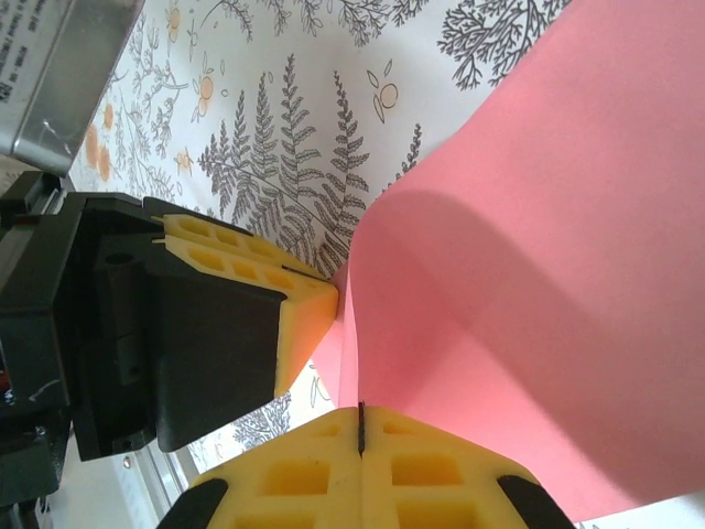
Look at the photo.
Distance from point [496, 356] to point [543, 96]?
A: 64 mm B: 37 mm C: 21 mm D: 12 mm

A

how far away is point [237, 322] from the camera in this shot
A: 117 mm B: 187 mm

A

farther from camera: point [151, 499] than point [496, 356]?
A: No B: Yes

B

Not the pixel distance, the real one: how far is point [523, 439] from point [549, 254]?
A: 90 mm B: 126 mm C: 64 mm D: 45 mm

D

Estimate, in the real 3D scene, the distance from point [151, 499] to point [492, 427].
A: 145 mm B: 68 mm C: 661 mm D: 309 mm

D

